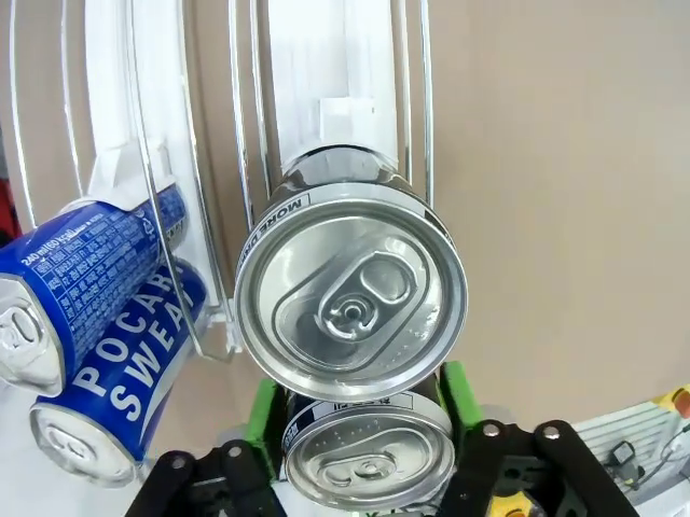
Prompt: So how far away from us is the spot at x=169, y=184 in this picture? Give it in m. No need to be exact. Just the number.
Response: 0.20

Prompt: So how far away from us is the spot at x=418, y=333 in this picture? Give it in m. No need to be exact. Just the number.
Response: 0.09

Prompt: So how far away from us is the spot at x=257, y=212 in this picture? Give it in m. No need to be exact. Just the number.
Response: 0.22

Prompt: So how far away from us is the spot at x=309, y=223 in this picture? Give it in m. No need to be exact. Just the number.
Response: 0.09

Prompt: So how far away from us is the spot at x=166, y=479 in this picture? Give it in m. No need to be exact. Just the number.
Response: 0.09

